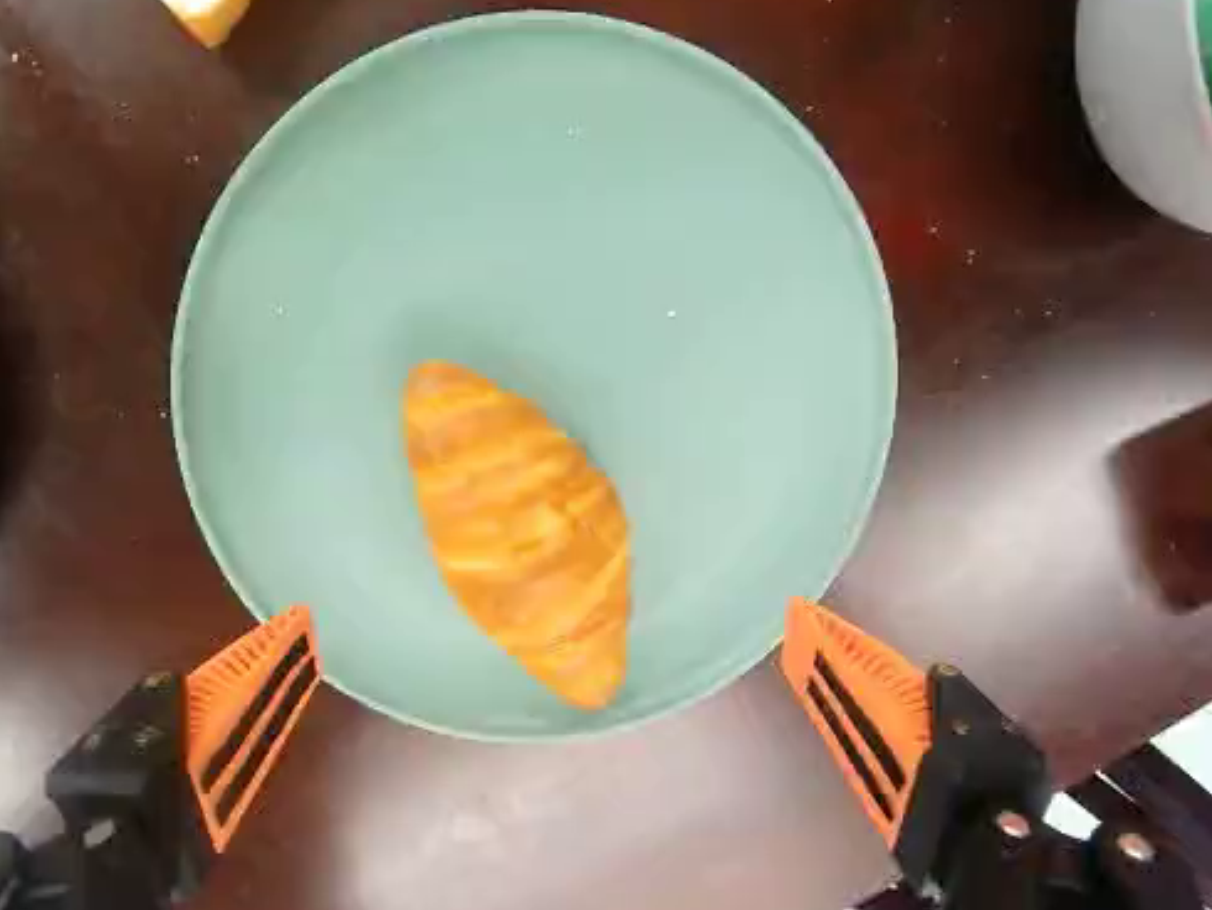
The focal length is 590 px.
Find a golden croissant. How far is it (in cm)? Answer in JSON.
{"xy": [523, 520], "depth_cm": 19.2}
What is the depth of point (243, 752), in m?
0.137
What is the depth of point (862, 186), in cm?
22.0
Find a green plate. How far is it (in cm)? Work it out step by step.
Location: (557, 204)
Endpoints: (534, 13), (534, 738)
Size in the image = 738 - 13 = 725 px
Actual size ≈ 25.6 cm
Distance = focal length · actual size / size in the image = 590 · 25.6 / 725 = 20.8 cm
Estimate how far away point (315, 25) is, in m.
0.186
